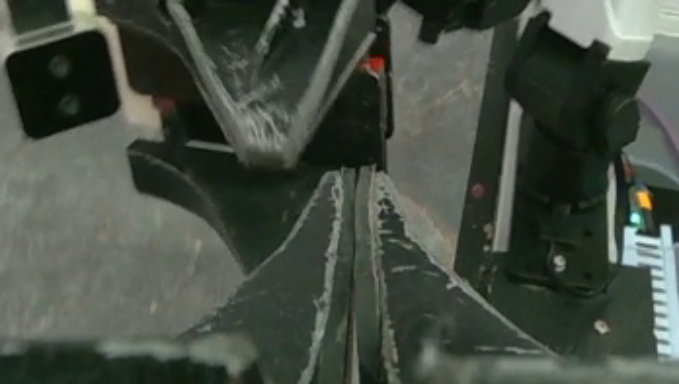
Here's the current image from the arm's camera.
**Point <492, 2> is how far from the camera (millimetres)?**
385 millimetres

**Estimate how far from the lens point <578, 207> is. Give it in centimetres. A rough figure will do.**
62 centimetres

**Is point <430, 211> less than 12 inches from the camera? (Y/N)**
N

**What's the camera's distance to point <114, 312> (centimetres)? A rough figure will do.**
57 centimetres

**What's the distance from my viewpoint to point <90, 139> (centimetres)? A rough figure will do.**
69 centimetres

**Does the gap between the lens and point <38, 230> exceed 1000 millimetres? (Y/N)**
N

